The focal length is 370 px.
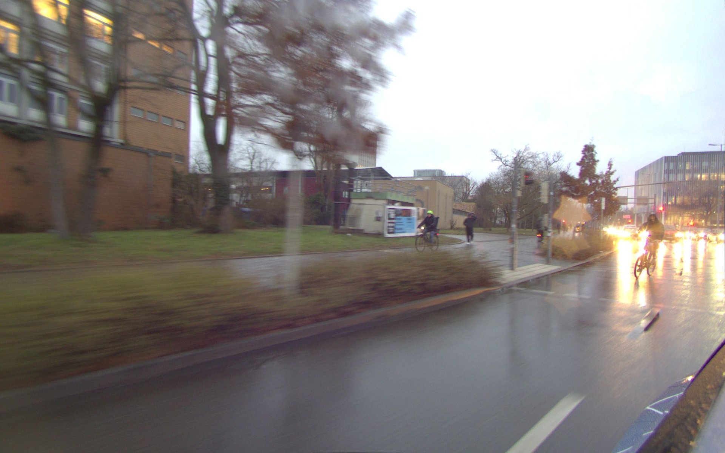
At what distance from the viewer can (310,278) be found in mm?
6199

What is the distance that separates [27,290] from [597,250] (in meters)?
21.2

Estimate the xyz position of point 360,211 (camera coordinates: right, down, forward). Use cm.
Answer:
(18, -62, 2295)

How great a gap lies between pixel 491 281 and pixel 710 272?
882cm

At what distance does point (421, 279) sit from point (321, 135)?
10.4 ft

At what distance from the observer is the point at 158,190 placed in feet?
78.9

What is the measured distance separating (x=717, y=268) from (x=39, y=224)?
2812 centimetres

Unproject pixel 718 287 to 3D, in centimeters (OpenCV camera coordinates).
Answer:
(888, 156, 923)

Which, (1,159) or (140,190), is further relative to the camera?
(140,190)

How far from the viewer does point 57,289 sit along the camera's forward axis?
3.98 m

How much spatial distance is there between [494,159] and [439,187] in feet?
56.0

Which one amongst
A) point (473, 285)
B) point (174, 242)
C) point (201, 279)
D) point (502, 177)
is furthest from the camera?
point (502, 177)

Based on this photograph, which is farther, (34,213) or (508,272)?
(34,213)

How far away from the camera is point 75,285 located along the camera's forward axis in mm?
4019

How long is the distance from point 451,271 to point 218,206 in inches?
491

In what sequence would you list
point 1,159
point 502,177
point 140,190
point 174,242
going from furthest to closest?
point 502,177, point 140,190, point 1,159, point 174,242

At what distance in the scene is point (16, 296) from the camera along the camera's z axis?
12.7ft

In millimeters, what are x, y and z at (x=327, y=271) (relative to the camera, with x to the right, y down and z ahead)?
(-512, 825, 6501)

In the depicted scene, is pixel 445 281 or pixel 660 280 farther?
pixel 660 280

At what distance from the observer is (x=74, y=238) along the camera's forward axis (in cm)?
1128

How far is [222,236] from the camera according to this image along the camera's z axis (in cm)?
1597

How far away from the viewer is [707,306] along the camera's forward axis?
7.03 m

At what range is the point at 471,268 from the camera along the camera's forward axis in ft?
27.6
